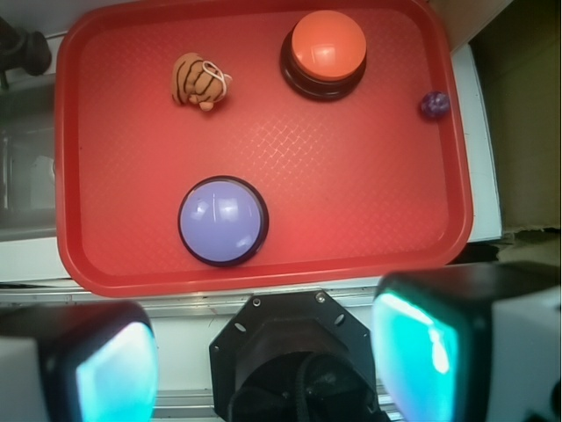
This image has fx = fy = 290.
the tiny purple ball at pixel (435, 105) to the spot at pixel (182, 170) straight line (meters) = 0.261
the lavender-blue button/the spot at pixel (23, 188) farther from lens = spot at pixel (23, 188)
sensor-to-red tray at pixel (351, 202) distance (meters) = 0.290
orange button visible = Yes.
